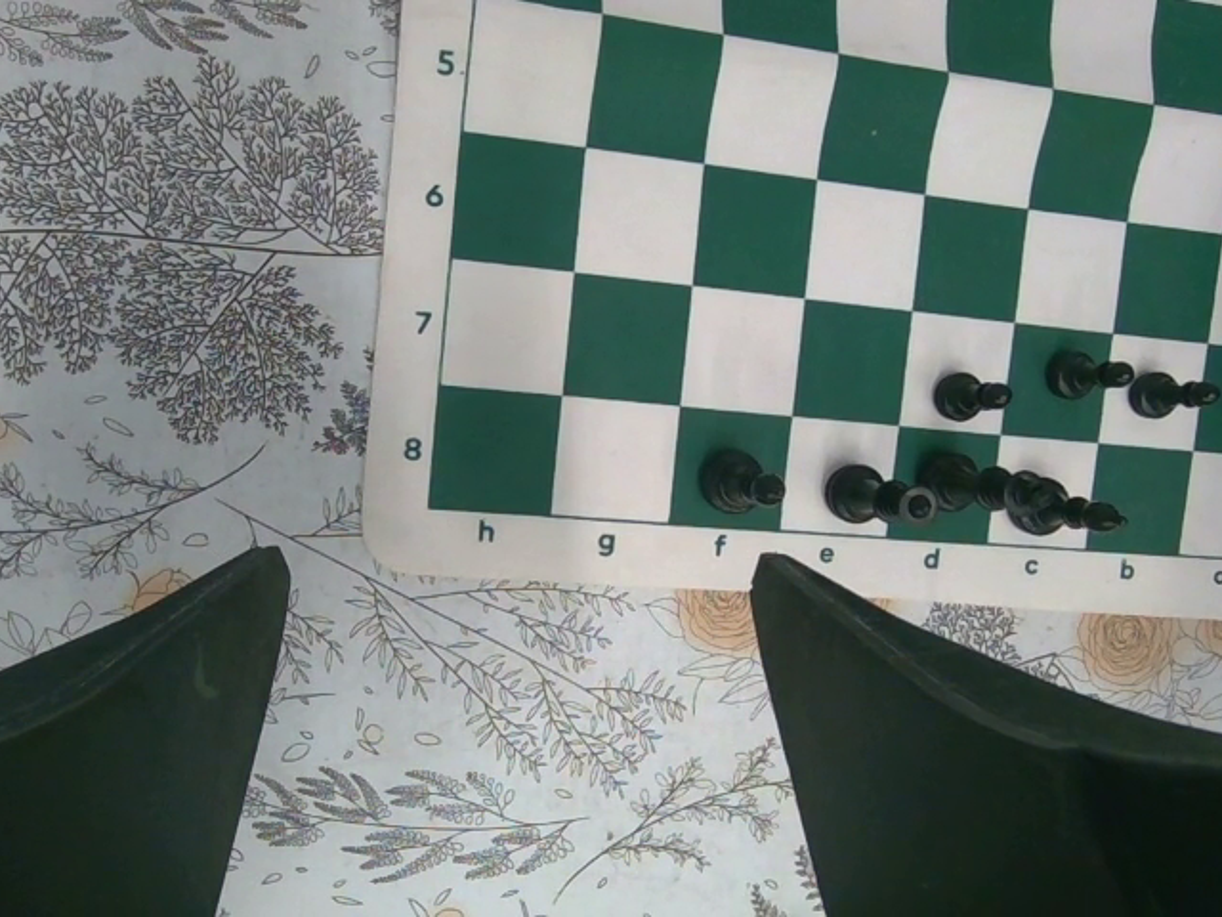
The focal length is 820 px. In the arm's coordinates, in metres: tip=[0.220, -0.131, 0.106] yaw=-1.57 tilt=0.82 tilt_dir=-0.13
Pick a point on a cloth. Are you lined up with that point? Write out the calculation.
Cloth: at (67, 287)
Where the gripper would land, going straight down: (478, 510)
Gap right in the image: about -0.116 m
Gap up in the image: about 0.064 m
Image right, in the arm's axes = (cos(yaw), sin(yaw)) = (cos(-1.57), sin(-1.57)) = (0.001, -1.000)
Image up, in the arm's axes = (-sin(yaw), cos(yaw)) = (1.000, 0.001)
Move = gap right * image right + gap up * image up = -0.116 * (0.001, -1.000) + 0.064 * (1.000, 0.001) = (0.064, 0.116) m
New position = tip + move = (0.220, -0.131) + (0.064, 0.116) = (0.284, -0.015) m
Length of the move = sqrt(0.064^2 + 0.116^2) = 0.132 m
Lined up (within 0.02 m)? 0.132 >= 0.02, so no
